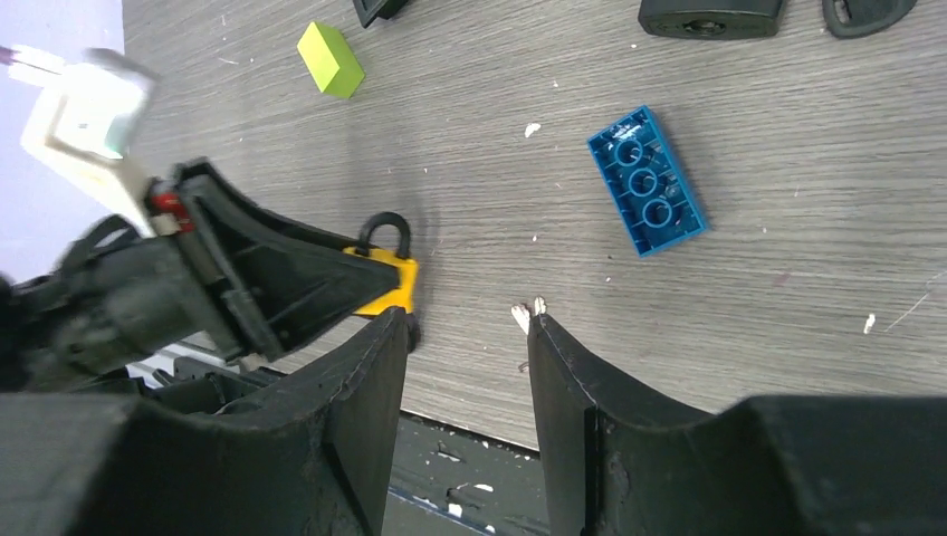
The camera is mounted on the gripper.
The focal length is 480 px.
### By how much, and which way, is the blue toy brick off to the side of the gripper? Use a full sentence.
The off-center distance of the blue toy brick from the gripper centerline is 8.6 cm right.

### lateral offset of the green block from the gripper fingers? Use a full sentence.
For the fingers to line up with the green block, the hand should shift 10.3 cm left.

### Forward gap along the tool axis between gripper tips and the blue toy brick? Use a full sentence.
For the fingertips to be even with the blue toy brick, the arm must advance 10.1 cm.

